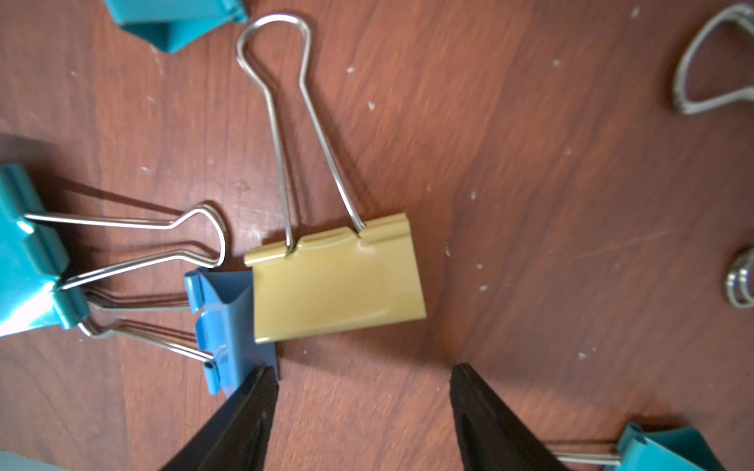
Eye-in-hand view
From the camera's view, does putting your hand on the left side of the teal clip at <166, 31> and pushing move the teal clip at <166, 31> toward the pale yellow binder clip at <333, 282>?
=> yes
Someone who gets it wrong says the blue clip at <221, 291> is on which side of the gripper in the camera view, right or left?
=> right
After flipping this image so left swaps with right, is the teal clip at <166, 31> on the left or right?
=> right
